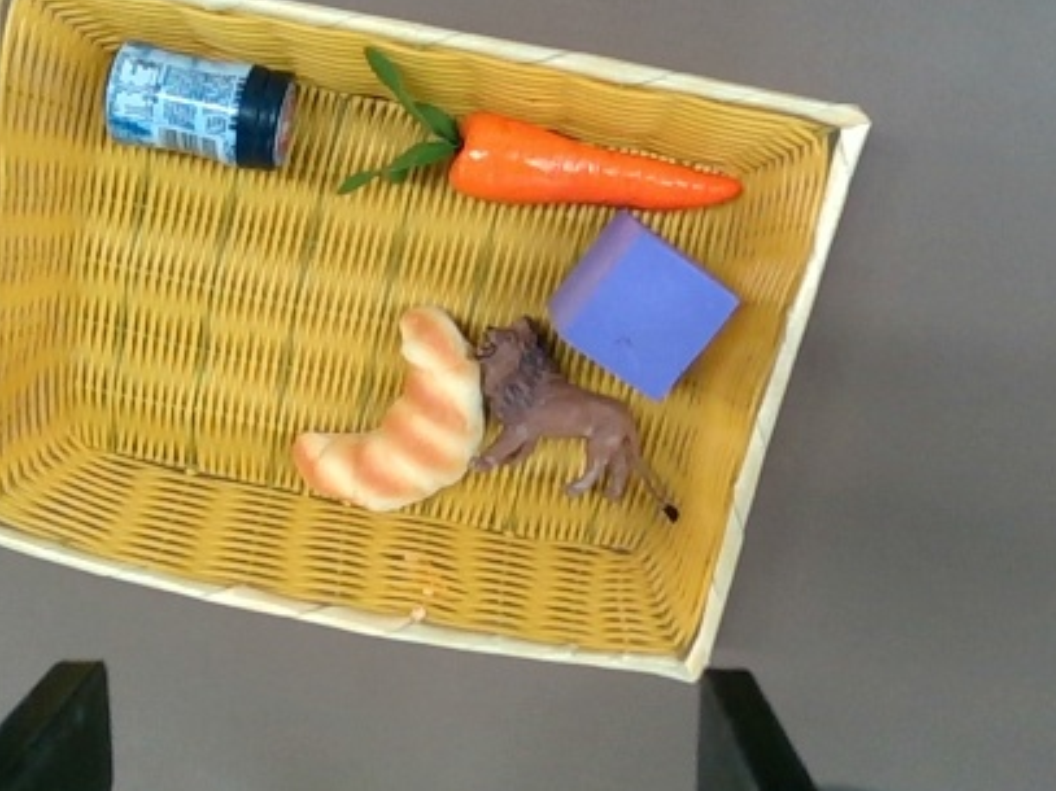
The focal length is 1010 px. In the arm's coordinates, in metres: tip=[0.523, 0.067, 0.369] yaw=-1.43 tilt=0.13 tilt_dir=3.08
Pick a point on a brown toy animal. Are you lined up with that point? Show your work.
Brown toy animal: at (530, 392)
Spot straight below the gripper: (470, 272)
Gap right in the image ≈ 0.030 m
Gap up in the image ≈ -0.056 m
Image right, in the arm's axes = (cos(yaw), sin(yaw)) = (cos(-1.43), sin(-1.43)) = (0.140, -0.990)
Image up, in the arm's axes = (-sin(yaw), cos(yaw)) = (0.990, 0.140)
Move = gap right · image right + gap up · image up = 0.030 · (0.140, -0.990) + (-0.056) · (0.990, 0.140) = (-0.051, -0.038) m
New position = tip + move = (0.523, 0.067) + (-0.051, -0.038) = (0.472, 0.029) m
Length of the move = √((-0.051)² + (-0.038)²) = 0.064 m
Lined up (within 0.02 m)? 0.064 ≥ 0.02, so no
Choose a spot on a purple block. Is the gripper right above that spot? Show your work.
Purple block: at (634, 307)
Spot straight below the gripper: (470, 272)
Gap right in the image ≈ 0.077 m
Gap up in the image ≈ -0.005 m
Image right, in the arm's axes = (cos(yaw), sin(yaw)) = (cos(-1.43), sin(-1.43)) = (0.140, -0.990)
Image up, in the arm's axes = (-sin(yaw), cos(yaw)) = (0.990, 0.140)
Move = gap right · image right + gap up · image up = 0.077 · (0.140, -0.990) + (-0.005) · (0.990, 0.140) = (0.006, -0.077) m
New position = tip + move = (0.523, 0.067) + (0.006, -0.077) = (0.529, -0.010) m
Length of the move = √(0.006² + (-0.077)²) = 0.077 m
Lined up (within 0.02 m)? 0.077 ≥ 0.02, so no
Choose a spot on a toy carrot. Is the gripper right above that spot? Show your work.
Toy carrot: at (507, 159)
Spot straight below the gripper: (470, 272)
Gap right in the image ≈ 0.020 m
Gap up in the image ≈ 0.061 m
Image right, in the arm's axes = (cos(yaw), sin(yaw)) = (cos(-1.43), sin(-1.43)) = (0.140, -0.990)
Image up, in the arm's axes = (-sin(yaw), cos(yaw)) = (0.990, 0.140)
Move = gap right · image right + gap up · image up = 0.020 · (0.140, -0.990) + 0.061 · (0.990, 0.140) = (0.063, -0.011) m
New position = tip + move = (0.523, 0.067) + (0.063, -0.011) = (0.586, 0.056) m
Length of the move = √(0.063² + (-0.011)²) = 0.064 m
Lined up (within 0.02 m)? 0.064 ≥ 0.02, so no
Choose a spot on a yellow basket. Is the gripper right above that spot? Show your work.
Yellow basket: at (172, 309)
Spot straight below the gripper: (470, 272)
Gap right in the image ≈ -0.156 m
Gap up in the image ≈ -0.018 m
Image right, in the arm's axes = (cos(yaw), sin(yaw)) = (cos(-1.43), sin(-1.43)) = (0.140, -0.990)
Image up, in the arm's axes = (-sin(yaw), cos(yaw)) = (0.990, 0.140)
Move = gap right · image right + gap up · image up = -0.156 · (0.140, -0.990) + (-0.018) · (0.990, 0.140) = (-0.040, 0.152) m
New position = tip + move = (0.523, 0.067) + (-0.040, 0.152) = (0.483, 0.219) m
Length of the move = √((-0.040)² + 0.152²) = 0.157 m
Lined up (within 0.02 m)? 0.157 ≥ 0.02, so no
